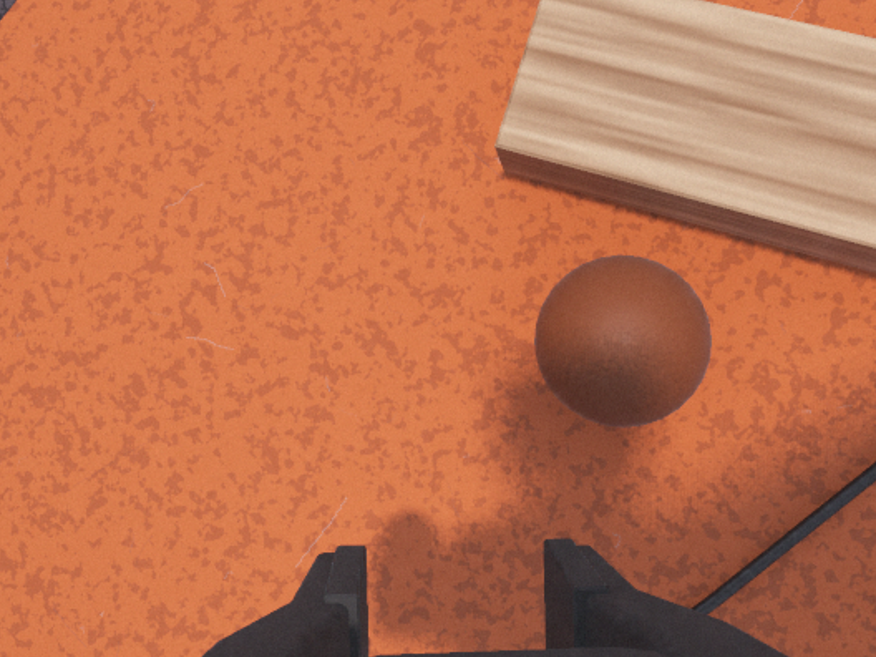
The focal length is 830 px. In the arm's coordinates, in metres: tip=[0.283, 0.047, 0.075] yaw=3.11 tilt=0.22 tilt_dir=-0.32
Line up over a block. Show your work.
Block: at (737, 123)
Spot straight below the gripper: (491, 530)
Gap right in the image ≈ 0.065 m
Gap up in the image ≈ 0.102 m
Image right, in the arm's axes = (cos(yaw), sin(yaw)) = (cos(3.11), sin(3.11)) = (-1.000, 0.032)
Image up, in the arm's axes = (-sin(yaw), cos(yaw)) = (-0.032, -1.000)
Move = gap right × image right + gap up × image up = 0.065 × (-1.000, 0.032) + 0.102 × (-0.032, -1.000) = (-0.068, -0.100) m
Goal = tip + move = (0.283, 0.047) + (-0.068, -0.100) = (0.215, -0.053) m
Length of the move = √((-0.068)² + (-0.100)²) = 0.121 m
Lined up already (within 0.02 m)? 0.121 ≥ 0.02, so no
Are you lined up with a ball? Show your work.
Ball: at (622, 340)
Spot straight below the gripper: (491, 530)
Gap right in the image ≈ 0.035 m
Gap up in the image ≈ 0.051 m
Image right, in the arm's axes = (cos(yaw), sin(yaw)) = (cos(3.11), sin(3.11)) = (-1.000, 0.032)
Image up, in the arm's axes = (-sin(yaw), cos(yaw)) = (-0.032, -1.000)
Move = gap right × image right + gap up × image up = 0.035 × (-1.000, 0.032) + 0.051 × (-0.032, -1.000) = (-0.037, -0.050) m
Goal = tip + move = (0.283, 0.047) + (-0.037, -0.050) = (0.246, -0.003) m
Length of the move = √((-0.037)² + (-0.050)²) = 0.062 m
Lined up (within 0.02 m)? 0.062 ≥ 0.02, so no
